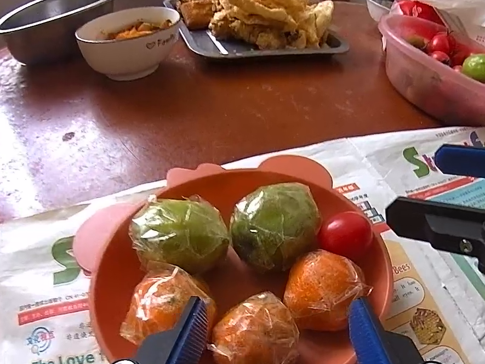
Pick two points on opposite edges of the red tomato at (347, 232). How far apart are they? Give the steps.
Real size: about 2.8 cm
Edges: (323, 225), (372, 241)
Size in pixels = sqrt((372 - 323)^2 + (241 - 225)^2) = 52 px
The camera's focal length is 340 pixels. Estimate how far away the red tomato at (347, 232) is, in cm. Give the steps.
Distance = focal length * real size / size in pixels = 340 * 2.8 / 52 = 18.3 cm
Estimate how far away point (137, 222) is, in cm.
15.6
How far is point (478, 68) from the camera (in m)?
0.293
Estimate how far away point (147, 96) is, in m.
0.294
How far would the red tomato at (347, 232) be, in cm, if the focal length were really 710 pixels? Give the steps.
Distance = focal length * real size / size in pixels = 710 * 2.8 / 52 = 38.2 cm
